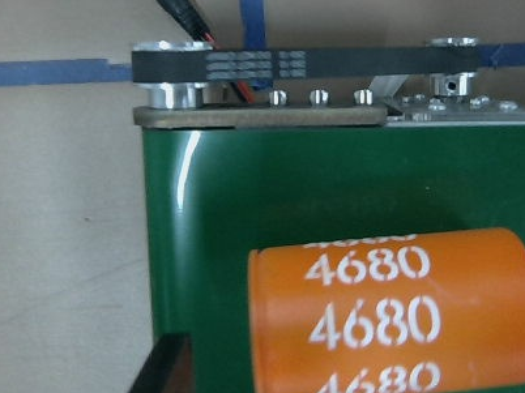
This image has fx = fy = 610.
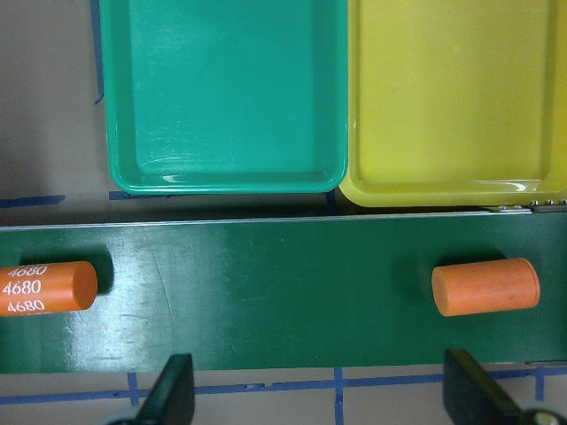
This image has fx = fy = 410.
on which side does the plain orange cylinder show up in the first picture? Right
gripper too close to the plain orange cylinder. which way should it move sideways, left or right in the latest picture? Left
